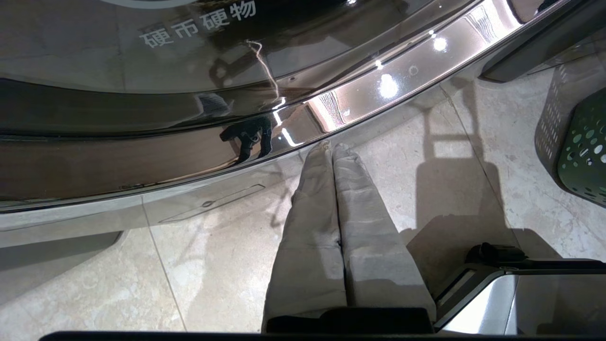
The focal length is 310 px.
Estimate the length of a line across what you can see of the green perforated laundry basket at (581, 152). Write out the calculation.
Actual size ≈ 19.2 cm
Edges: (581, 101), (581, 196)
Size in the image = 196 - 101 = 95 px
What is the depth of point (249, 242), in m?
0.617
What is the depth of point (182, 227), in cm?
62.3
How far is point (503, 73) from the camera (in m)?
0.611
